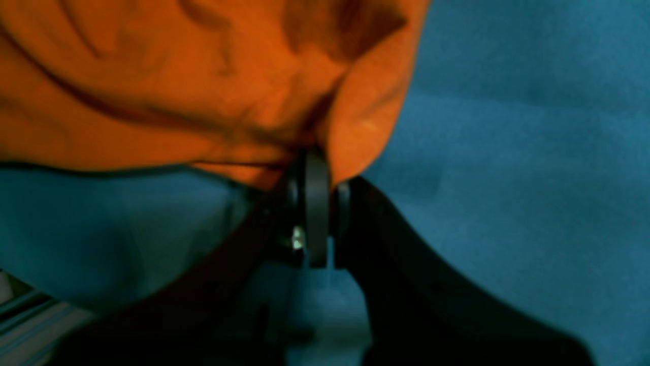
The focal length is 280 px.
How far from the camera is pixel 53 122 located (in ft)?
0.445

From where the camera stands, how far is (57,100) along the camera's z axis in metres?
0.132

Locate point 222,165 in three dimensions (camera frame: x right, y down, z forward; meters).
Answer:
(-0.049, -0.009, 0.133)

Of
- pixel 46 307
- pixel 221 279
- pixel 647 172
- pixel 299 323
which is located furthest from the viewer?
pixel 46 307

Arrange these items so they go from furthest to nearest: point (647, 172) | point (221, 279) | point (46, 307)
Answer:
1. point (46, 307)
2. point (647, 172)
3. point (221, 279)

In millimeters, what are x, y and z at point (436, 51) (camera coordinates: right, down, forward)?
(46, -55, 115)

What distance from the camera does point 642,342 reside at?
0.403 ft

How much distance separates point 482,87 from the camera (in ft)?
0.379

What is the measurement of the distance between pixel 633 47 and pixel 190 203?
0.691 ft

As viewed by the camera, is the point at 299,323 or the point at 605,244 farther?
the point at 299,323

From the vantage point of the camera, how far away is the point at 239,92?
11.4 centimetres

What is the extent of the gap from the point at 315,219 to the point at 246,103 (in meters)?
0.058

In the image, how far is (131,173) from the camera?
16.1cm

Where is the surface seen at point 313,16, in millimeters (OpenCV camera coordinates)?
(-5, -65, 107)

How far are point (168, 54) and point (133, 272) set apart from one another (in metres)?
0.139

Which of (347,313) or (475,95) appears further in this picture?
(347,313)

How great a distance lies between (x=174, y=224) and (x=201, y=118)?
0.077 metres

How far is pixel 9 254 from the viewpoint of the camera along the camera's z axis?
0.639 ft

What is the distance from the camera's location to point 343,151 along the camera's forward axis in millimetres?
101

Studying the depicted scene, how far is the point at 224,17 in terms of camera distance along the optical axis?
110mm

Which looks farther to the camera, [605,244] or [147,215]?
[147,215]

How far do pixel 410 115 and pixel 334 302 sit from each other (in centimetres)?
10.4
